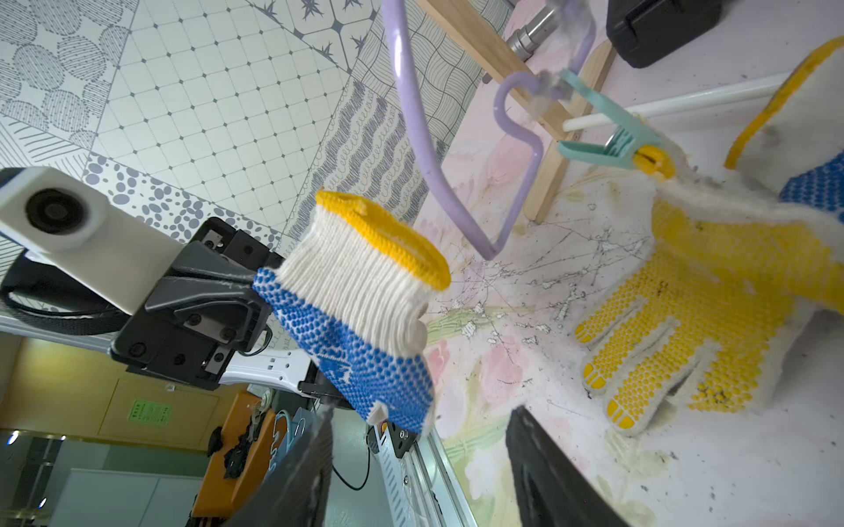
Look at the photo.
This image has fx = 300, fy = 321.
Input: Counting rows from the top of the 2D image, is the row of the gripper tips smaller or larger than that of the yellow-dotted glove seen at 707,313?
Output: Larger
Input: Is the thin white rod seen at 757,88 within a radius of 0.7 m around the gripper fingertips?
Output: Yes
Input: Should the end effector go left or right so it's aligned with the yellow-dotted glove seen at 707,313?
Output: Right
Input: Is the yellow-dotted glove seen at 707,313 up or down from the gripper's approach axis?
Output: Down
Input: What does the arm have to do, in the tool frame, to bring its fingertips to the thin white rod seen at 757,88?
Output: Right 24.4 cm, up 9.5 cm and forward 18.1 cm
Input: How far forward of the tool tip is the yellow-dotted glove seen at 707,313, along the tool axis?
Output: 9.6 cm
